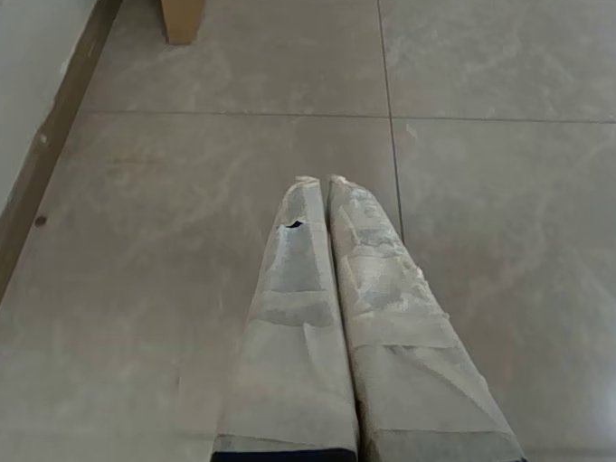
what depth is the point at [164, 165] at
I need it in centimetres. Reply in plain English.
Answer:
The point at [164, 165] lies at roughly 102.7 cm from the camera.
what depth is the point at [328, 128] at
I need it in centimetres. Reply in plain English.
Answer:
The point at [328, 128] lies at roughly 109.6 cm from the camera.
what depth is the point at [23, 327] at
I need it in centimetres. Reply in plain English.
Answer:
The point at [23, 327] lies at roughly 81.7 cm from the camera.
